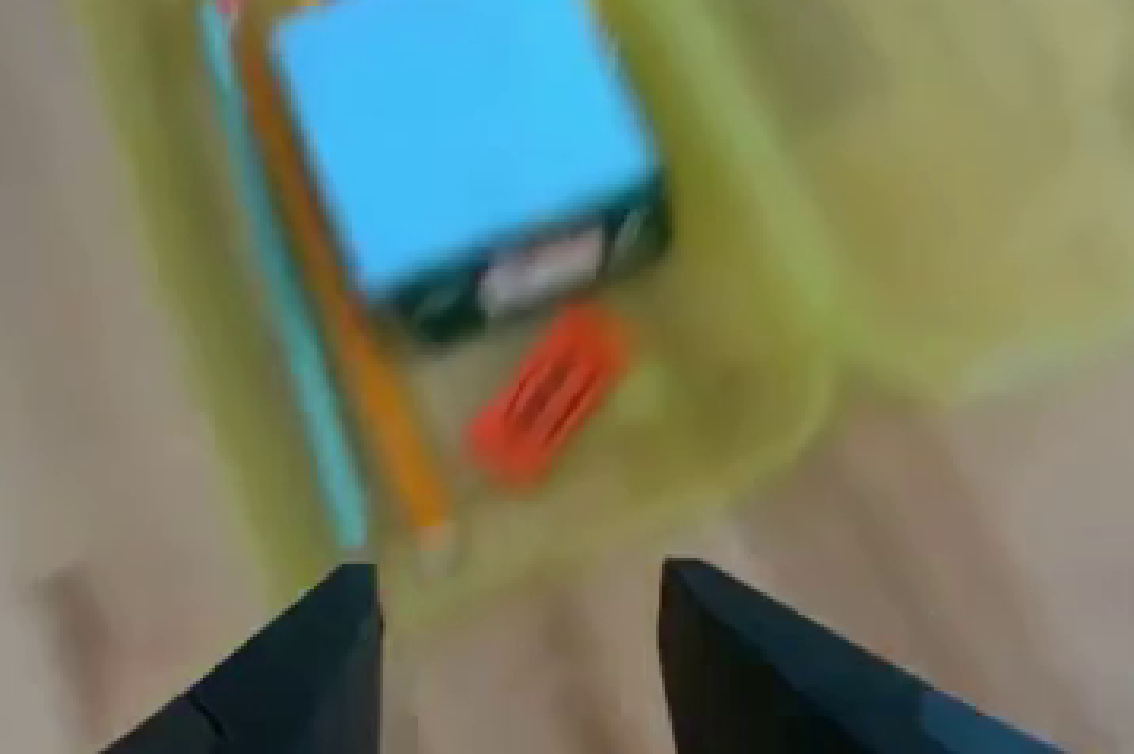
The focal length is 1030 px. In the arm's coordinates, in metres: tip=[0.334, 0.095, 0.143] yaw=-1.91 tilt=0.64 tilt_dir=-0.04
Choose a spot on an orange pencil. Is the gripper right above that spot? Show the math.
Orange pencil: pixel (378, 397)
Where the gripper would land: (608, 654)
Offset right in the picture ~ -0.057 m
Offset up in the picture ~ 0.067 m
Picture right, in the arm's axes = (cos(yaw), sin(yaw)) = (cos(-1.91), sin(-1.91)) = (-0.333, -0.943)
Picture up, in the arm's axes = (-sin(yaw), cos(yaw)) = (0.943, -0.333)
Move = offset right * picture right + offset up * picture up = -0.057 * (-0.333, -0.943) + 0.067 * (0.943, -0.333) = (0.082, 0.031) m
Target = tip + move = (0.334, 0.095) + (0.082, 0.031) = (0.416, 0.126) m
Length of the move = sqrt(0.082**2 + 0.031**2) = 0.088 m
Lined up (within 0.02 m)? 0.088 >= 0.02, so no
